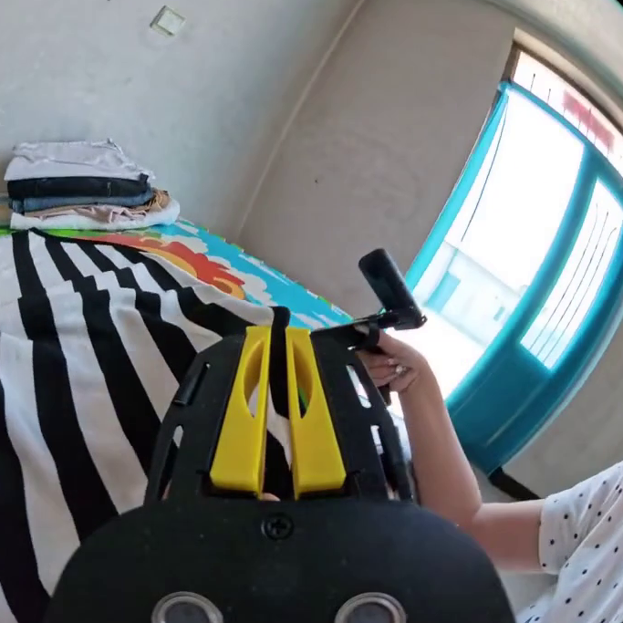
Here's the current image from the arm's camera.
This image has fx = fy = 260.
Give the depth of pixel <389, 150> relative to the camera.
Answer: 1415 millimetres
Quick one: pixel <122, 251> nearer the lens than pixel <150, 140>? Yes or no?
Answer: Yes
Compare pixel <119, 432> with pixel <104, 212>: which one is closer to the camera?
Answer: Pixel <119, 432>
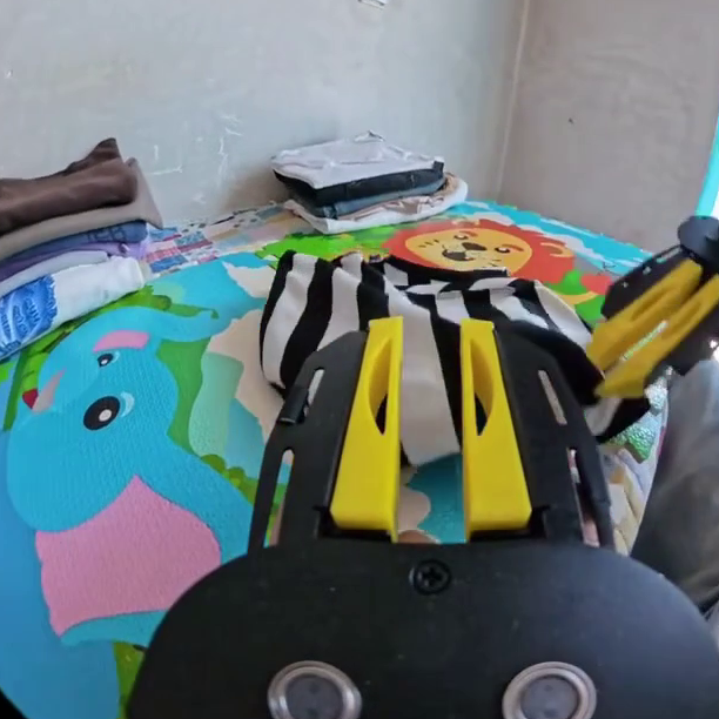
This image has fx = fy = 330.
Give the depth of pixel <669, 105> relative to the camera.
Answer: 788 millimetres
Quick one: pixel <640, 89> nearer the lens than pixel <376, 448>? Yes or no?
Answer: No
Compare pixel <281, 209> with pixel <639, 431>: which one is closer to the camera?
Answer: Pixel <639, 431>
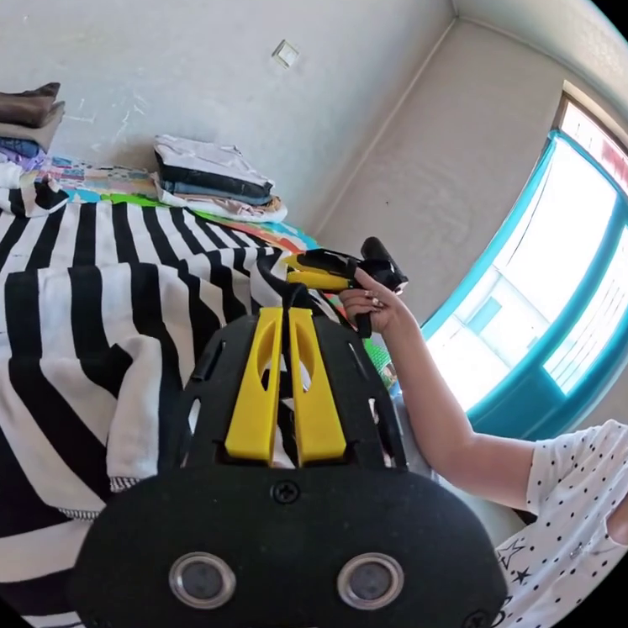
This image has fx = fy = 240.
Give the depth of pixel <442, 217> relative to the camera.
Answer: 1506 millimetres
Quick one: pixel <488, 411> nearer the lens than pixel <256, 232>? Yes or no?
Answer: No
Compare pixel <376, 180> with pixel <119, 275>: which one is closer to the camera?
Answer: Pixel <119, 275>
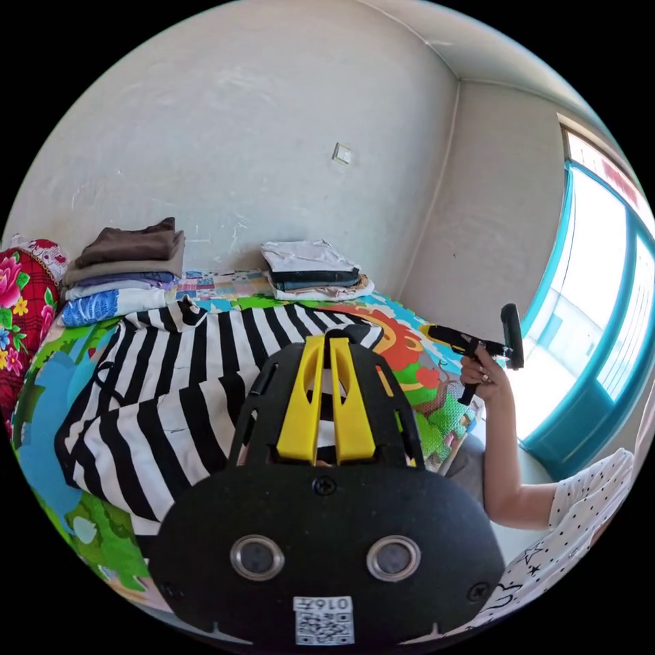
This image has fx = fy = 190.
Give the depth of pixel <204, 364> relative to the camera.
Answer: 368 millimetres
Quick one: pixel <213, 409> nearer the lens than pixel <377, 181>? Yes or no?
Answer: Yes
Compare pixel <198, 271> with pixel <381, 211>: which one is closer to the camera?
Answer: Pixel <198, 271>
